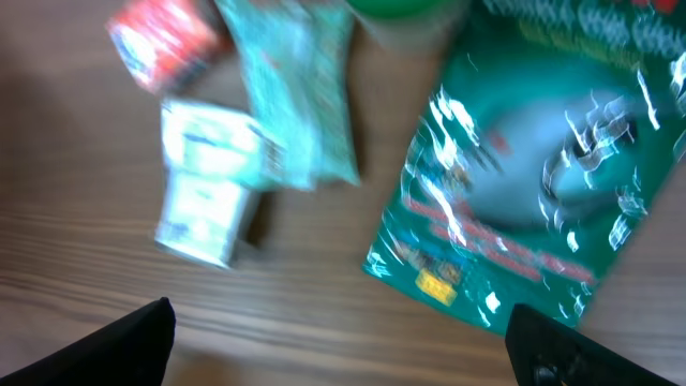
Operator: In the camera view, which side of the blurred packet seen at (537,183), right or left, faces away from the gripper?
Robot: Right
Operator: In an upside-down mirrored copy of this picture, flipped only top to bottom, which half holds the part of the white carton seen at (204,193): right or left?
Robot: Left
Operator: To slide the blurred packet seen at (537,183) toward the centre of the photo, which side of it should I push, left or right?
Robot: Right
